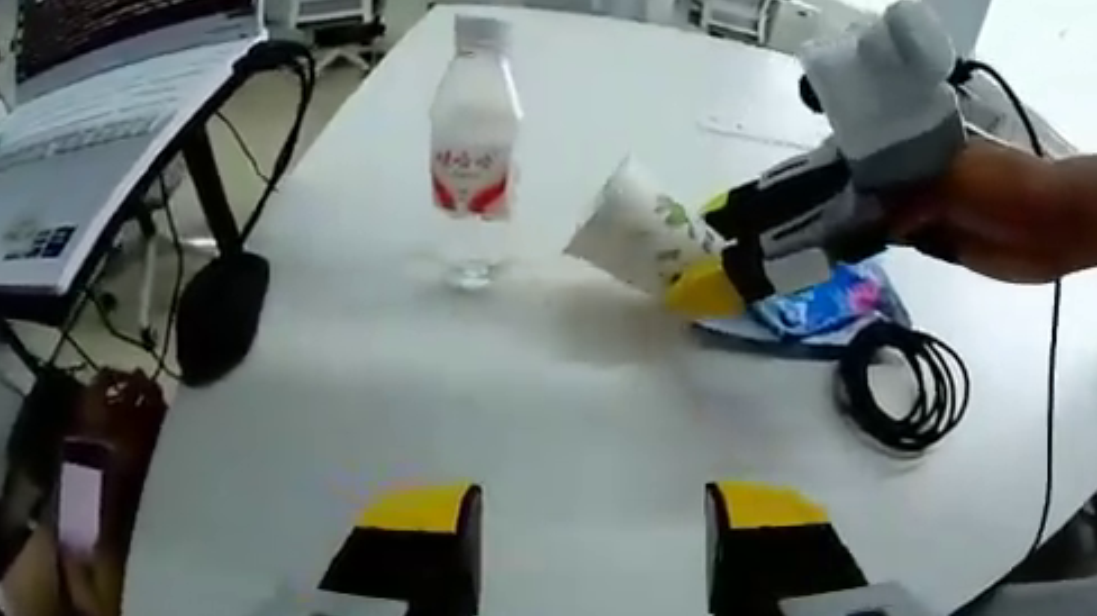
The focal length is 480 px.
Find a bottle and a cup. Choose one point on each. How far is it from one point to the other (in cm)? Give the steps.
Bottle: at (477, 113), depth ≈ 22.9 cm
Cup: at (641, 237), depth ≈ 24.8 cm
Offset in the image plane ≈ 10.6 cm
Depth offset = 24.8 − 22.9 = 1.9 cm
Total distance = √(offset in the image plane² + depth offset²) = √(10.6² + 1.9²) = 10.8 cm
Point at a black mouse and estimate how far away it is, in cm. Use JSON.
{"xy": [216, 318], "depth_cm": 22.8}
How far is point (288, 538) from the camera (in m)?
0.17
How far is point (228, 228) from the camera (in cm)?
42.1
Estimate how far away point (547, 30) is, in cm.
81.6
